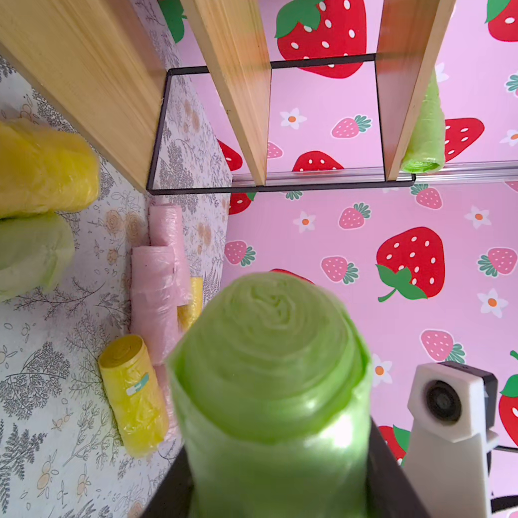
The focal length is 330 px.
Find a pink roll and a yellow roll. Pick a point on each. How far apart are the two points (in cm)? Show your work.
Pink roll: at (165, 213), depth ≈ 46.1 cm
Yellow roll: at (135, 396), depth ≈ 36.7 cm
Gap across the image ≈ 19.2 cm
Depth gap = 46.1 - 36.7 = 9.4 cm
Total distance = √(gap across the image² + depth gap²) = √(19.2² + 9.4²) = 21.4 cm
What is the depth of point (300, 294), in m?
0.077
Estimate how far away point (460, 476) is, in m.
0.175
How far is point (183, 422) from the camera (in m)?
0.068
